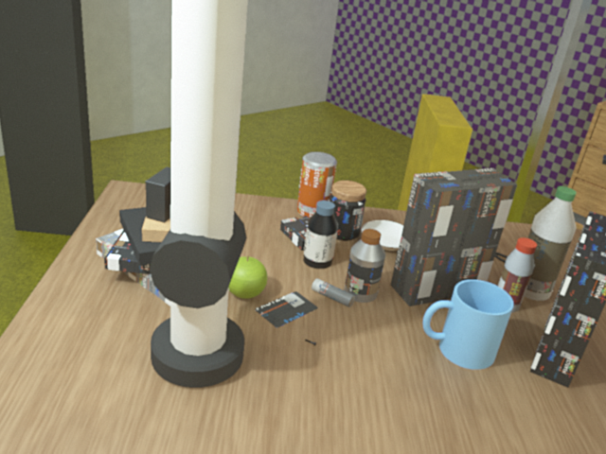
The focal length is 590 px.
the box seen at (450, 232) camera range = 91.1 centimetres.
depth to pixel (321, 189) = 114.6 centimetres.
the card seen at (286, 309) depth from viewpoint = 91.8 centimetres.
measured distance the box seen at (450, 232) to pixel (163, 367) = 46.5 centimetres.
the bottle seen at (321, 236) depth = 99.8 centimetres.
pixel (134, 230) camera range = 93.3 centimetres.
